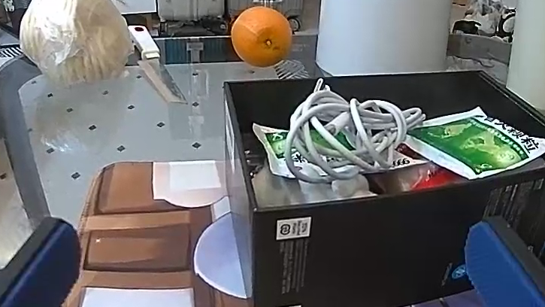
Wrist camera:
I'd like to know the width of the orange seen at (262, 36). Measure in cm. Number only.
=> 6.4
What's the range from the camera to the black box seen at (316, 263)? Measure in cm. Number only.
=> 17.6
How far back from the lens is the orange seen at (262, 36)? Measure in cm. Number only.
=> 46.1
